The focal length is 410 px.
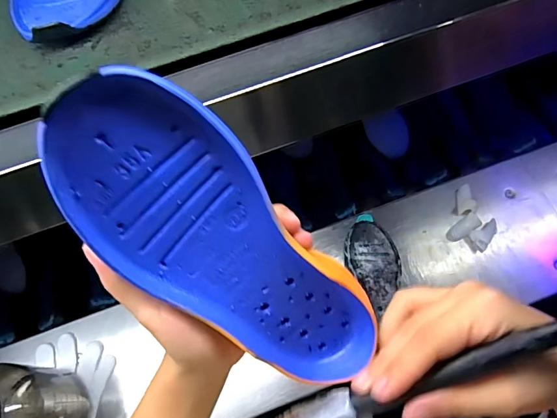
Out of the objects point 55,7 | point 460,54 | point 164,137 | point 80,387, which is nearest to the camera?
point 164,137

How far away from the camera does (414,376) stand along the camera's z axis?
0.208 meters

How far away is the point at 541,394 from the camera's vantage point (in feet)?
0.673

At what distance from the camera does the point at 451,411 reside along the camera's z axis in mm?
210

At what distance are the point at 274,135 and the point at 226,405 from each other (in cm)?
49.8

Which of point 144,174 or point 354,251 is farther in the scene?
point 354,251

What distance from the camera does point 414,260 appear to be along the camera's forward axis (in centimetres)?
69.1

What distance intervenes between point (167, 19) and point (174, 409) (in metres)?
0.317

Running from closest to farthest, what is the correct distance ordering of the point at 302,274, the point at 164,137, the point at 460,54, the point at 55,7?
the point at 164,137 → the point at 302,274 → the point at 55,7 → the point at 460,54

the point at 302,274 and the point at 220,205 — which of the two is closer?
the point at 220,205

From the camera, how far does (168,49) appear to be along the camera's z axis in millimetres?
350

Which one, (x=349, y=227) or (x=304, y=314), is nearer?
(x=304, y=314)

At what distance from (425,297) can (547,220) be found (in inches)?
23.91

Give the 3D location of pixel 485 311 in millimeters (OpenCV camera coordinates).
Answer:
(104, 52, 206)

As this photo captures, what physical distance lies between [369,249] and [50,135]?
57.4 cm

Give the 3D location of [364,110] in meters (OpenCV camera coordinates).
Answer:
(0.169, -0.194, 0.806)

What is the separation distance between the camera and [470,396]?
208 millimetres

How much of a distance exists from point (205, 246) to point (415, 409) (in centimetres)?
14.2

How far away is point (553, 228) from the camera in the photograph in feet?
2.320

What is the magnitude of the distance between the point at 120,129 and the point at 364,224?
1.810ft

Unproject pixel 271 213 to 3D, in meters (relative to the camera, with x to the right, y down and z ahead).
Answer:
(-0.004, 0.003, 0.228)

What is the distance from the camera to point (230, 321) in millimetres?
252

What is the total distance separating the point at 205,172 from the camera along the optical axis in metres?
0.219
